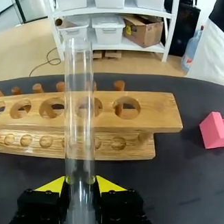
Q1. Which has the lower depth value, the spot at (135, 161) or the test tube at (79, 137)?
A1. test tube at (79, 137)

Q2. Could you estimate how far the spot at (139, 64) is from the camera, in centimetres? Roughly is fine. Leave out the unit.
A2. 148

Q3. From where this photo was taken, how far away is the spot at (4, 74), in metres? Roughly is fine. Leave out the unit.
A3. 1.43

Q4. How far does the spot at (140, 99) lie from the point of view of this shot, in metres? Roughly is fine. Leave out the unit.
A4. 0.12

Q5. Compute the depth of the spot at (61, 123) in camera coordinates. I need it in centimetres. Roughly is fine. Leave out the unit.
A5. 10

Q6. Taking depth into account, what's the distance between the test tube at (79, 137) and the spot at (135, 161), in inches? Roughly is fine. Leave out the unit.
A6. 4

